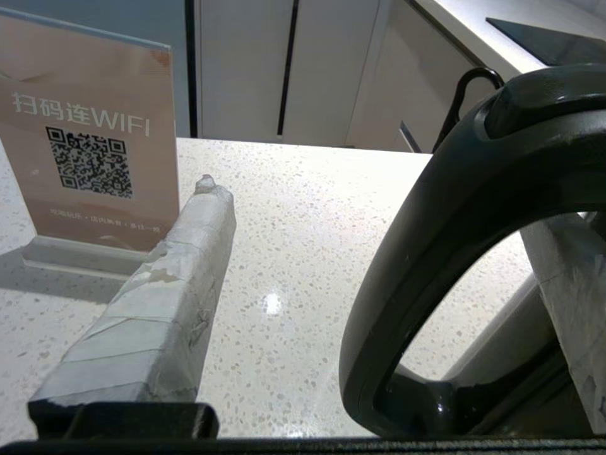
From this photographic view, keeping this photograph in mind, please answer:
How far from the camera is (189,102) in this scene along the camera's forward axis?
1.595 meters

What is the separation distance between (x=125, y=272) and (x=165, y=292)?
0.231 m

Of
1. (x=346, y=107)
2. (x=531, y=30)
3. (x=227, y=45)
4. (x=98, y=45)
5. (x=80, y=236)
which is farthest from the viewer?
(x=346, y=107)

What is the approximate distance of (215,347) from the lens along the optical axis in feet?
0.863

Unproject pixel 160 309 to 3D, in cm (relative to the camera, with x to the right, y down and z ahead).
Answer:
(-2.8, 1.6, 8.2)

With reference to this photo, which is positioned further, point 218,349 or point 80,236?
point 80,236

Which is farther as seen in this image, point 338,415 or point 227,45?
point 227,45

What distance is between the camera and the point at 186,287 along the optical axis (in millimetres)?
88

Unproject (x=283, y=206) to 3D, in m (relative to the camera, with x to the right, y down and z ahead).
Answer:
(-0.017, -0.018, 0.372)

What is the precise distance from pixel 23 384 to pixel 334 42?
1534mm

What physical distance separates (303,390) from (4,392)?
16.0cm

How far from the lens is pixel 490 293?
329 mm

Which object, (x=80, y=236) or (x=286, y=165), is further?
(x=286, y=165)

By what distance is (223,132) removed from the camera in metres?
1.736

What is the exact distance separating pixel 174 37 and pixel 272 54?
34.1cm

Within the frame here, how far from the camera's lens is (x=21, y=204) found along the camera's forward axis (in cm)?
33.1

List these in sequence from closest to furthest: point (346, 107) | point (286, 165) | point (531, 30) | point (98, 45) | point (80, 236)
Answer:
1. point (98, 45)
2. point (80, 236)
3. point (286, 165)
4. point (531, 30)
5. point (346, 107)

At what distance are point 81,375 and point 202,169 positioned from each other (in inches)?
13.48

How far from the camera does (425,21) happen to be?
3.946 ft

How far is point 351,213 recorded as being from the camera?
381 millimetres

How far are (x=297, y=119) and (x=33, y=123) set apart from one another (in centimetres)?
155.1

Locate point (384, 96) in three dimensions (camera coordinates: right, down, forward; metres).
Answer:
(0.307, -0.488, 1.493)

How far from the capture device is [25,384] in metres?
0.233
